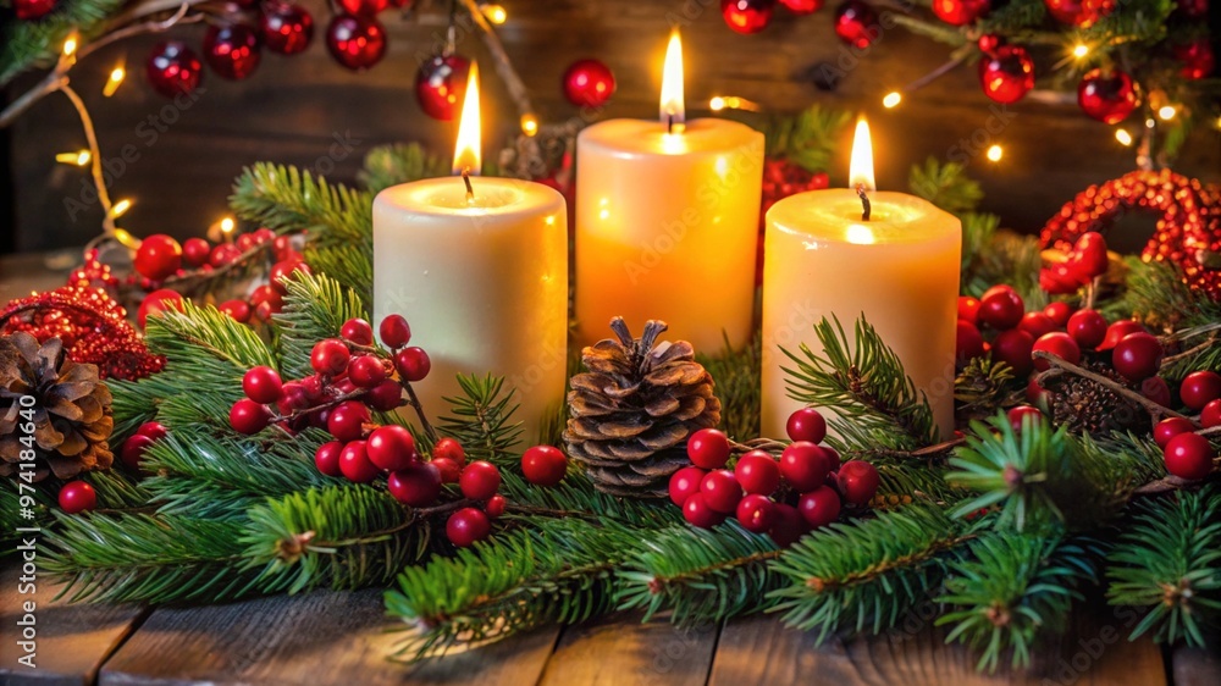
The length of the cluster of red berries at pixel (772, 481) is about 6.7 cm.
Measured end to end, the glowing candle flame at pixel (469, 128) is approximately 4.1 cm.
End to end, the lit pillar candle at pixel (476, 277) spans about 13.5 cm.
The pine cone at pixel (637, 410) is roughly 5.1 cm across.
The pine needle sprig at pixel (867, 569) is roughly 3.4 cm across.
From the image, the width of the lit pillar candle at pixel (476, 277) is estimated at 7.1 cm.
